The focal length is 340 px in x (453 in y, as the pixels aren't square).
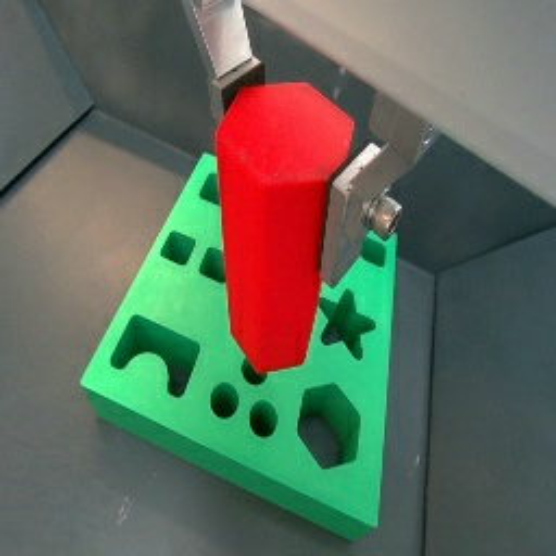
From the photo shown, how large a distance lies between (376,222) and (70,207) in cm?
38.6

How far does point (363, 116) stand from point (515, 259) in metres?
0.199

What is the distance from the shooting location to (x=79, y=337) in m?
0.317

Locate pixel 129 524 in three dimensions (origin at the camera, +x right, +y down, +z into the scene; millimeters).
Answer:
(-109, 141, 256)

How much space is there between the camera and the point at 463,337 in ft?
1.147

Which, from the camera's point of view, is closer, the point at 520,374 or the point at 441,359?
the point at 520,374

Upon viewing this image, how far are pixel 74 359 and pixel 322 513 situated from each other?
237 mm

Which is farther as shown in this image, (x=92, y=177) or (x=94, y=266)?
(x=92, y=177)

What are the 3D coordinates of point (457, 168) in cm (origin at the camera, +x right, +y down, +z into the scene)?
(20.2, -8.9, 36.6)

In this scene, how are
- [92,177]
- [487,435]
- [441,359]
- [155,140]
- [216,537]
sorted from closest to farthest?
1. [216,537]
2. [487,435]
3. [441,359]
4. [92,177]
5. [155,140]

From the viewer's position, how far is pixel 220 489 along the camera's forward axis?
0.277m

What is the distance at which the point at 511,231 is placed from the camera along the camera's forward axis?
1.222ft

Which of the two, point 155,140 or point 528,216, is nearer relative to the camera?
point 528,216

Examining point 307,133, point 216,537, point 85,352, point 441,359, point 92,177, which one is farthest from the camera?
point 92,177

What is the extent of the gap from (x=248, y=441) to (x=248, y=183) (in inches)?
6.94

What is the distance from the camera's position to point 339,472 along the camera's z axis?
9.79 inches

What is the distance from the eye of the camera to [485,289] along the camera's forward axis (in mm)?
363

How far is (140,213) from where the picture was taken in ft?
1.305

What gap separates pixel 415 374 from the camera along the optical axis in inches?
13.99

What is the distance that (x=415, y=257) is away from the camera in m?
0.422

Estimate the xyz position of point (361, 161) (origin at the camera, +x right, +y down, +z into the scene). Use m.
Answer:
(0.030, -0.029, 0.111)

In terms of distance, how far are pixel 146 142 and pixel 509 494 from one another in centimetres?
48.1

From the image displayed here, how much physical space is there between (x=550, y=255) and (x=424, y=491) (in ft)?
0.710
